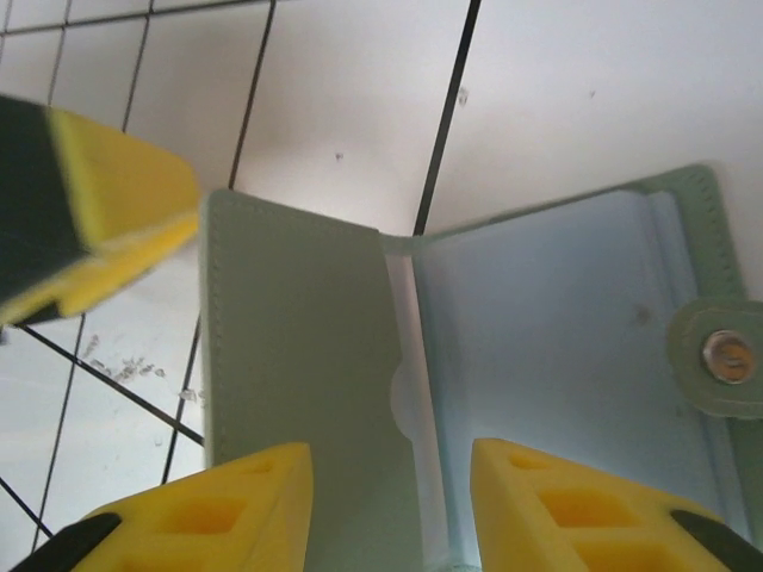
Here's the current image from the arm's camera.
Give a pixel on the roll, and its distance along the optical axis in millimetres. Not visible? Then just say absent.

absent

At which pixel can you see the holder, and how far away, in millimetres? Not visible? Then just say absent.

311,359, 111 mm

